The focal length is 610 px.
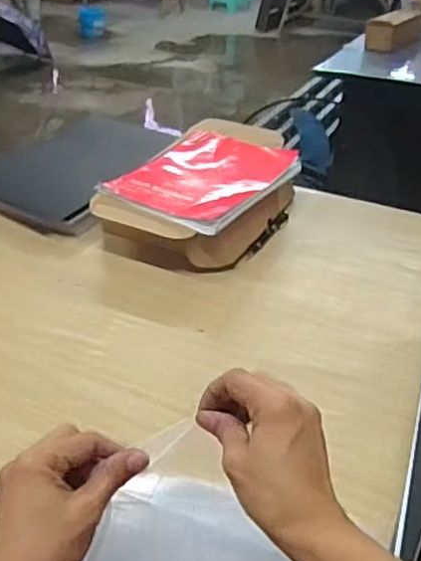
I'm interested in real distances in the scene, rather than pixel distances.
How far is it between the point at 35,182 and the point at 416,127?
1805 mm

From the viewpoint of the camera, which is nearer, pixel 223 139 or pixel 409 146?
pixel 223 139

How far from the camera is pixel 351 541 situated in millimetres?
325

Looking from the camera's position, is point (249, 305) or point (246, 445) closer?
point (246, 445)

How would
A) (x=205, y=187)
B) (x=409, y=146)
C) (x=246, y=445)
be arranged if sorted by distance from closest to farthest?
(x=246, y=445)
(x=205, y=187)
(x=409, y=146)

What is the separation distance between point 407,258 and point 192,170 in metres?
0.39

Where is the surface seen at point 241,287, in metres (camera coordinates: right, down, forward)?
(0.046, 0.010, 0.892)

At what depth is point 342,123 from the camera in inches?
105.11

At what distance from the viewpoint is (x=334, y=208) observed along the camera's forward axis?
1087 mm

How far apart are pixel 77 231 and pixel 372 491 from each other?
25.27 inches

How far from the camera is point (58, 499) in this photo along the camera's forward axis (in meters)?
0.37

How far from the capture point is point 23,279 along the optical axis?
2.904 feet

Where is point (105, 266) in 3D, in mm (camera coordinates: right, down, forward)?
(-159, -23, 923)

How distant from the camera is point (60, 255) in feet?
3.12

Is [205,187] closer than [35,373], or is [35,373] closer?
[35,373]

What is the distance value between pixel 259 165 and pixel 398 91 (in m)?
1.73

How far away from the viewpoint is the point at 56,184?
1.32 meters

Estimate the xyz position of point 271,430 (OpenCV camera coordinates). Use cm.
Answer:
(3.7, 9.0, 36.7)

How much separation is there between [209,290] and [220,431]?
1.580 ft

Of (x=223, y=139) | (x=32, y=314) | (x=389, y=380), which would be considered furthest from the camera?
(x=223, y=139)

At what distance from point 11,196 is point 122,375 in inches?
26.81

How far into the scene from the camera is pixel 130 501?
0.41 metres

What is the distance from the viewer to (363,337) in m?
0.81
